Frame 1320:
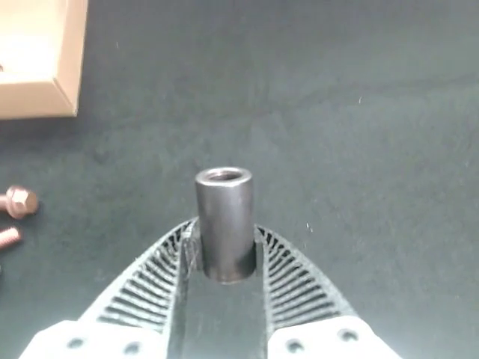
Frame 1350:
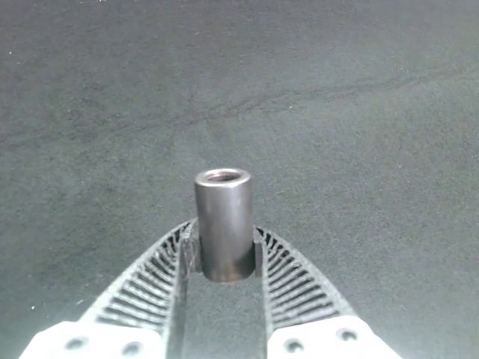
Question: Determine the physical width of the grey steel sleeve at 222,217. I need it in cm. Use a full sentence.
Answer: The width across the grey steel sleeve at 222,217 works out to 1.9 cm.

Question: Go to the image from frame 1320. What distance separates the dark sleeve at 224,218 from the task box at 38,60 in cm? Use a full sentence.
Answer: The Euclidean distance from the dark sleeve at 224,218 to the task box at 38,60 measures 27.0 cm.

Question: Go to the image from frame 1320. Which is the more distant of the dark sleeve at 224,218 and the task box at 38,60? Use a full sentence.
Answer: Between the dark sleeve at 224,218 and the task box at 38,60, the more distant from the lens is the task box.

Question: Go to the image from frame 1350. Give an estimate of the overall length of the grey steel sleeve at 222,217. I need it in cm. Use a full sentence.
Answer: At full length, the grey steel sleeve at 222,217 measures close to 3.9 cm.

